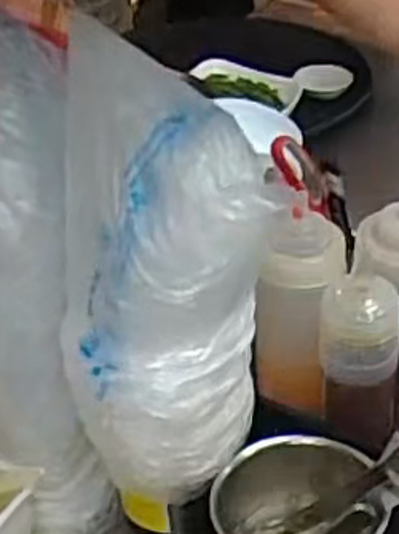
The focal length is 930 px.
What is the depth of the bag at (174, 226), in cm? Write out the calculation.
Endpoints: (171, 68), (165, 499)
Real size ≈ 21.3 cm
Apparent size = √((171 - 165)² + (499 - 68)²) = 431 px
Distance = focal length × real size / apparent size = 930 × 21.3 / 431 = 46.0 cm
